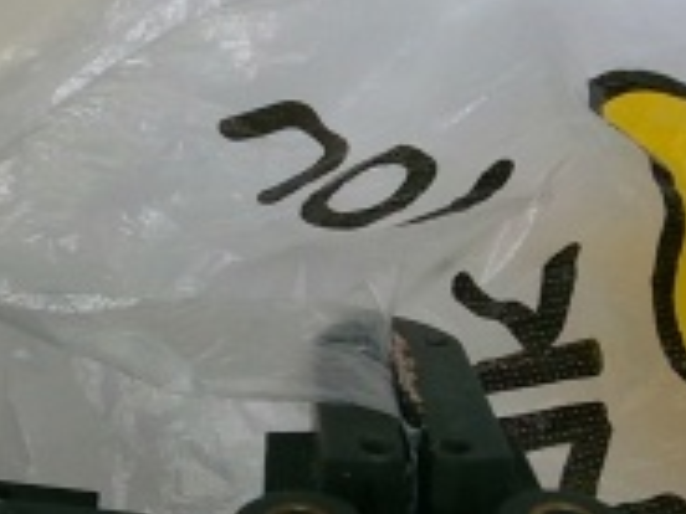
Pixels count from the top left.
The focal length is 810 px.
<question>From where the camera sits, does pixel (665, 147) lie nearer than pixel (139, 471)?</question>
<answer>nope</answer>
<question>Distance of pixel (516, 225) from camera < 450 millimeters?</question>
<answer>yep</answer>
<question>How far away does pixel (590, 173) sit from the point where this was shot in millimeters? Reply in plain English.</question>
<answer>The photo places pixel (590, 173) at a depth of 219 millimeters.</answer>
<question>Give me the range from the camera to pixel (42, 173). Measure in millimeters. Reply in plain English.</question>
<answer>The range from the camera to pixel (42, 173) is 234 millimeters.</answer>
